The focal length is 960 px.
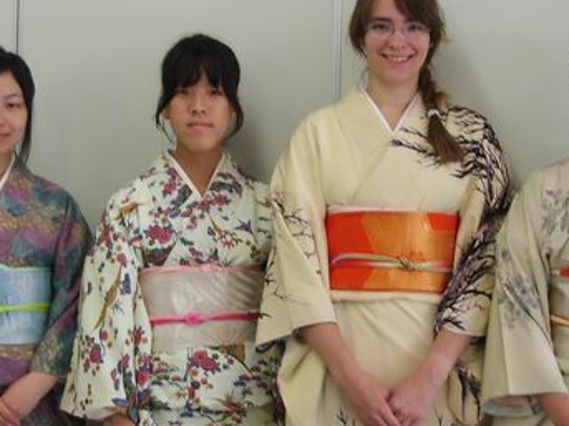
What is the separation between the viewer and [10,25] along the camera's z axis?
2858mm

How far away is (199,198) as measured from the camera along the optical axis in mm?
2404

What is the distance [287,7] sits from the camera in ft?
8.73

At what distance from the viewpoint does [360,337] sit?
85.6 inches

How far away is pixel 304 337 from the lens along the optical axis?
7.23ft

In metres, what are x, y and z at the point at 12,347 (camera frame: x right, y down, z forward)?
(-0.68, 0.34, 2.39)

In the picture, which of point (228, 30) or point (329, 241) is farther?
point (228, 30)

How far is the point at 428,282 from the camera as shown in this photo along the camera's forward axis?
85.1 inches

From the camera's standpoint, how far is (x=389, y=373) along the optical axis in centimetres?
216

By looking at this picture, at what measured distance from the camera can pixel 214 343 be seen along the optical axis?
2314mm

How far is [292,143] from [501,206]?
1.67 ft

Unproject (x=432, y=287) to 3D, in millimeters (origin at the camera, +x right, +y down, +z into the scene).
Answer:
(328, 166, 2163)

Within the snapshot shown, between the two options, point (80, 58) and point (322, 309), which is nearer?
point (322, 309)

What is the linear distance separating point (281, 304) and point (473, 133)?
60cm

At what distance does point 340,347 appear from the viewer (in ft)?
6.98

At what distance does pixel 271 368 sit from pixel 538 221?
717 millimetres

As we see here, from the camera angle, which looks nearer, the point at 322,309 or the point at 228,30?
the point at 322,309

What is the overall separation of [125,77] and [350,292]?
3.43 feet

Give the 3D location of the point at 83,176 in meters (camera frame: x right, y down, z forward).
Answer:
(-0.60, -0.11, 2.82)

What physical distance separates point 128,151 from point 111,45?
1.04 ft

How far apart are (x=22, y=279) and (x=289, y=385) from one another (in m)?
0.74
